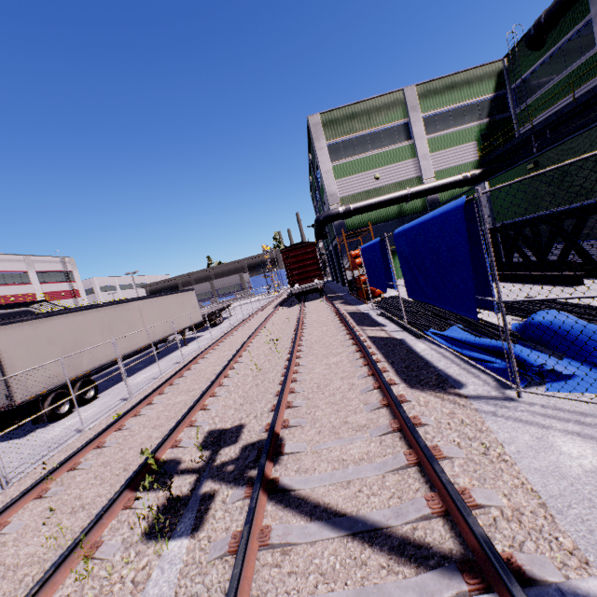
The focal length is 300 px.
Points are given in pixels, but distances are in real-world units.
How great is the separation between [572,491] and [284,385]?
4813 millimetres

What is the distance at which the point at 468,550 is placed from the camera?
2.54 m

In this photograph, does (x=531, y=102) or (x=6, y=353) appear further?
(x=531, y=102)

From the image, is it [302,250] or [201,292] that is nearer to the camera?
[302,250]

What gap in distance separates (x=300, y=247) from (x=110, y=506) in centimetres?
2324

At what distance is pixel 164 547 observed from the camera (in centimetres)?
349

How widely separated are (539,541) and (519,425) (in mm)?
1801

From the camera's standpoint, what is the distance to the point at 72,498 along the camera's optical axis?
15.7ft

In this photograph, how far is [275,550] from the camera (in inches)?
118

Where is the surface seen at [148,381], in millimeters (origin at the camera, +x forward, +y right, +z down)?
(12023, -6031, 3363)

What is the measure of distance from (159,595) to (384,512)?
2372 millimetres

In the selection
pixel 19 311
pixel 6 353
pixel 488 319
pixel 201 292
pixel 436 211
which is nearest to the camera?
pixel 436 211

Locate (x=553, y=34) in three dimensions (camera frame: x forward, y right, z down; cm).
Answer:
(1939, 1657, -1718)

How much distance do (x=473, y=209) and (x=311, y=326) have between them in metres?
10.1

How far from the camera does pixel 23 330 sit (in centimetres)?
1045

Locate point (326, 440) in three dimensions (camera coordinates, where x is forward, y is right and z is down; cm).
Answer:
(462, 43, 220)

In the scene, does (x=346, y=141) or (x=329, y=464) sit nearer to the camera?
(x=329, y=464)

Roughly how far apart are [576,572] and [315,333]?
10.1 m

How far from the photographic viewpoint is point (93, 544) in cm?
353

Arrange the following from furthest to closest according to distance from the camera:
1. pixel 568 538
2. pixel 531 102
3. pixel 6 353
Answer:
pixel 531 102 > pixel 6 353 > pixel 568 538

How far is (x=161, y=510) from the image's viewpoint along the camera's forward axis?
4047mm

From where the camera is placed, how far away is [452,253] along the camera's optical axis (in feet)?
17.0

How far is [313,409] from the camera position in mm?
5715
